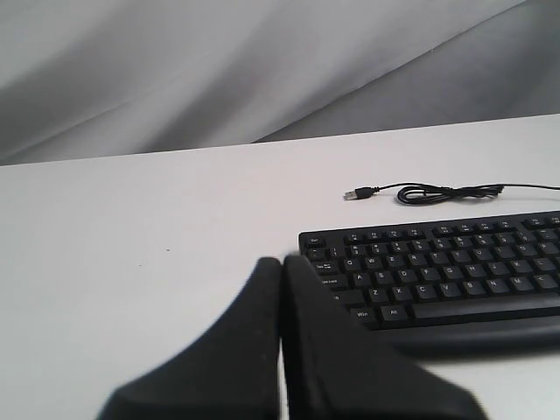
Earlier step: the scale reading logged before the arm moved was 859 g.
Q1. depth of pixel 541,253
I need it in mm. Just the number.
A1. 391

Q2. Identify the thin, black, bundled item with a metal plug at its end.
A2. It is a USB cable.

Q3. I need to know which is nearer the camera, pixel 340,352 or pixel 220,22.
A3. pixel 340,352

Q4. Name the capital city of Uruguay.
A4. Montevideo

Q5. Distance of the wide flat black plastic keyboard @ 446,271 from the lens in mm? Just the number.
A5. 368

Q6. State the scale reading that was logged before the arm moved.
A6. The logged scale reading was 859 g.

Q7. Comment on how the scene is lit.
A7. Bright and fairly even

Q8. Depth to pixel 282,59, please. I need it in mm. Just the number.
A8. 761

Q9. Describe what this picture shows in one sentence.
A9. A black computer keyboard and its bundled USB cable lie on a white table in front of a grey backdrop, with a dark gripper in the foreground.

